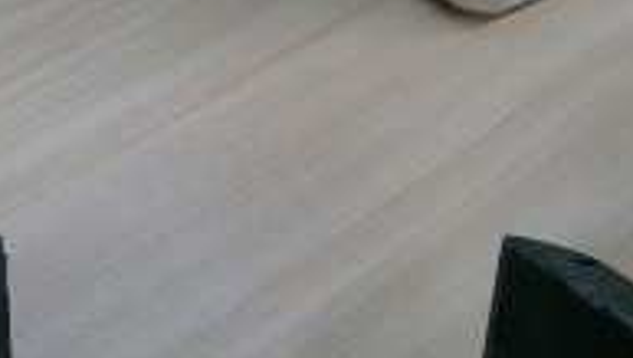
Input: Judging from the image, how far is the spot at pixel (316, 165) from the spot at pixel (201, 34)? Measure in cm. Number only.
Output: 4.7
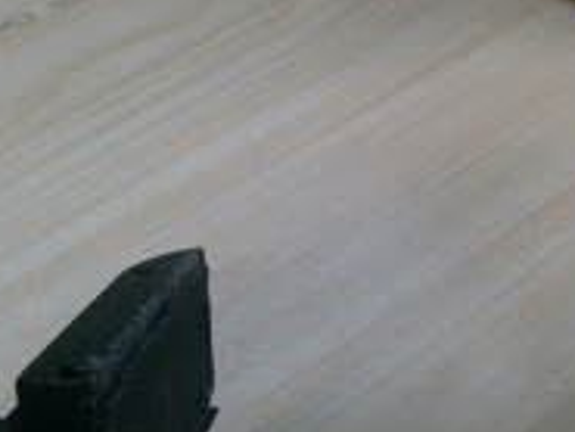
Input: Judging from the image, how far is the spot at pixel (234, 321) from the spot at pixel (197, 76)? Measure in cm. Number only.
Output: 6.6
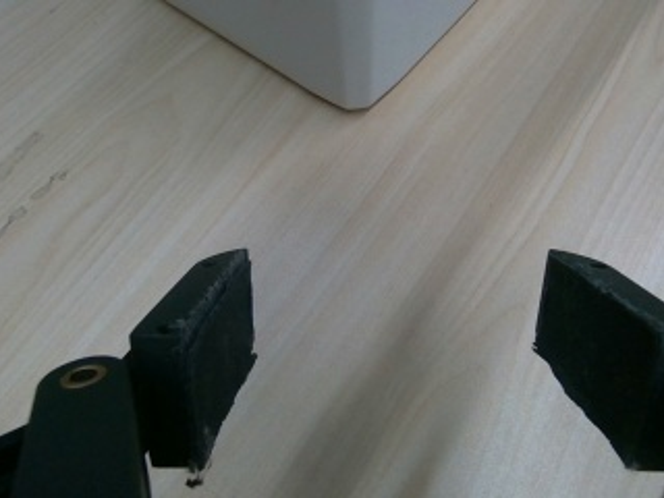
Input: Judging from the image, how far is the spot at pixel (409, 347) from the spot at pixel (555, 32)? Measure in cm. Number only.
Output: 17.2
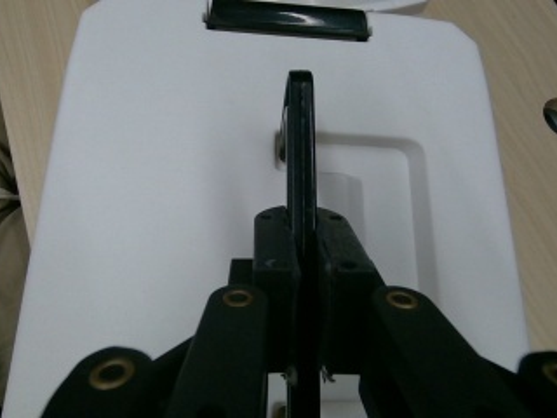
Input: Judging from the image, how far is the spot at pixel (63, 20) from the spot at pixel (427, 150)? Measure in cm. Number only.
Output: 37.2
